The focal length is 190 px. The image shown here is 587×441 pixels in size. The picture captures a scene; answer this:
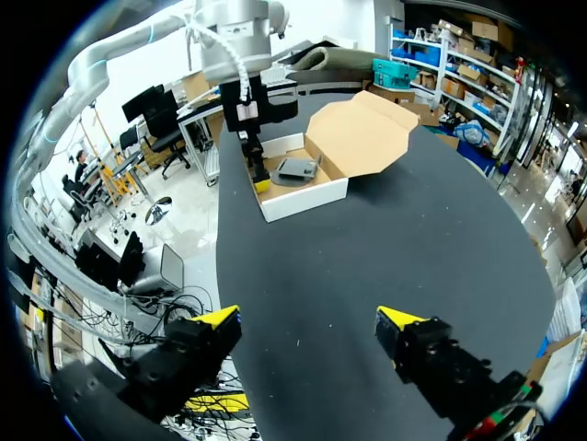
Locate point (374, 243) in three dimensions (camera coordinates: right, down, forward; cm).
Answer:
(11.8, 3.3, 26.2)

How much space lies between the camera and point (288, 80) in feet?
4.355

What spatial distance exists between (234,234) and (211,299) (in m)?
0.779

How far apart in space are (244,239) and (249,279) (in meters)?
0.069

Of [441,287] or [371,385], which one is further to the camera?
[441,287]

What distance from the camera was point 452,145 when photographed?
1388mm

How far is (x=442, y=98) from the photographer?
1.789m

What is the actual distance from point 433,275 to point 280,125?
22.65 inches

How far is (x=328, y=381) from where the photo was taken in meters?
0.157

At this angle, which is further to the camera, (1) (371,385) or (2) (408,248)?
(2) (408,248)

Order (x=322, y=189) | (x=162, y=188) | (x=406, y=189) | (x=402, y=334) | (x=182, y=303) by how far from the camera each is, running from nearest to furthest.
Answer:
(x=402, y=334) → (x=322, y=189) → (x=406, y=189) → (x=182, y=303) → (x=162, y=188)

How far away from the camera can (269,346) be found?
0.630ft

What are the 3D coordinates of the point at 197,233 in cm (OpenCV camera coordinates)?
(-73.9, 8.7, 135.0)

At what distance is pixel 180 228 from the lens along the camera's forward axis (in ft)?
4.668

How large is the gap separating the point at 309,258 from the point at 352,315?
0.320 feet

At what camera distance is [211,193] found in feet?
5.360

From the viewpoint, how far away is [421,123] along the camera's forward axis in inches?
59.26

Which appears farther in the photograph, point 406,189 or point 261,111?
point 406,189

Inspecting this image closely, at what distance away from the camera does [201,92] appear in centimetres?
134.9

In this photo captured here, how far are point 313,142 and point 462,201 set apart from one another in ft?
1.150

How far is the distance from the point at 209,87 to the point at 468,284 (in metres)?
2.074

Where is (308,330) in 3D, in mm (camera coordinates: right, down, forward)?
(16, 128, 200)

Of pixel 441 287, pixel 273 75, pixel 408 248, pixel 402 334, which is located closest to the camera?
pixel 402 334
